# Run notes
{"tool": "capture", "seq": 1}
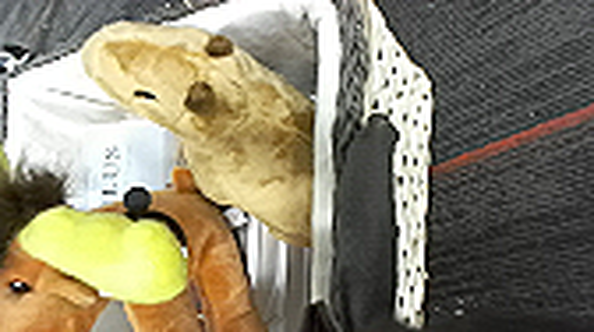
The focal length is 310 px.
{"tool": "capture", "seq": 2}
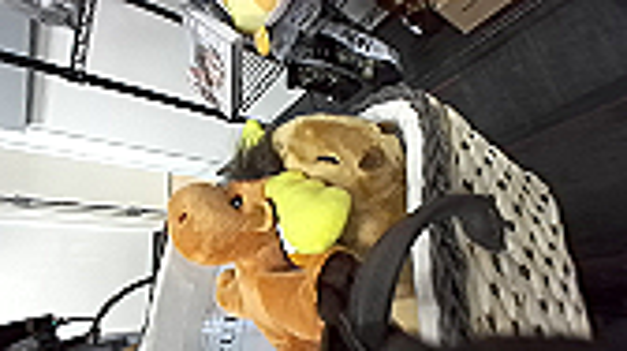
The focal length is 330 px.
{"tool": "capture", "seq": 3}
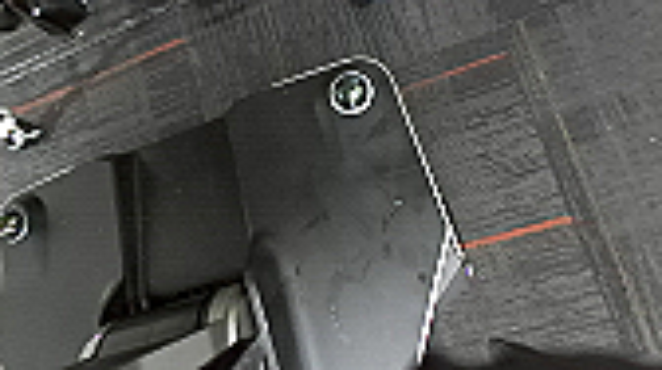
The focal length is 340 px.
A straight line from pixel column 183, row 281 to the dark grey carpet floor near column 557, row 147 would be 677mm long.
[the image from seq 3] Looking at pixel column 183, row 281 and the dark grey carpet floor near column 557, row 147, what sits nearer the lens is pixel column 183, row 281.
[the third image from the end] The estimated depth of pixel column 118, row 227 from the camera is 127mm.
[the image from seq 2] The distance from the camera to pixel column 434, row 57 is 1276mm.
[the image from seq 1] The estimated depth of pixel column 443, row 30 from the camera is 266mm.
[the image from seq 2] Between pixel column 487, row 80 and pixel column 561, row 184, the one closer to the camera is pixel column 561, row 184.
